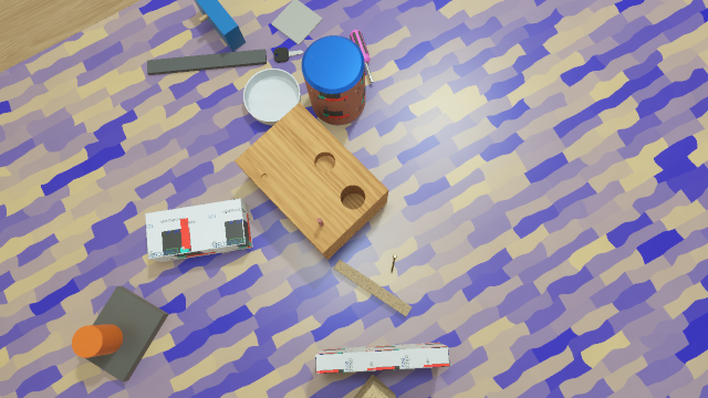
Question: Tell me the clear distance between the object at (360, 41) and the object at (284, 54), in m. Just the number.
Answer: 0.068

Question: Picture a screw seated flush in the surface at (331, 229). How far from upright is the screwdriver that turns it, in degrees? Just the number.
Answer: 0

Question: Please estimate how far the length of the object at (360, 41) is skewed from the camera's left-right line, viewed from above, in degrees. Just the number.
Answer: 72

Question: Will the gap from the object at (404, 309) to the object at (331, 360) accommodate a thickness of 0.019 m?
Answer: yes

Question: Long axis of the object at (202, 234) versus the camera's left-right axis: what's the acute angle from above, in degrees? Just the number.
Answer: 9

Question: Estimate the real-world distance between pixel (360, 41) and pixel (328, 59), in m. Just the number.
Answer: 0.125

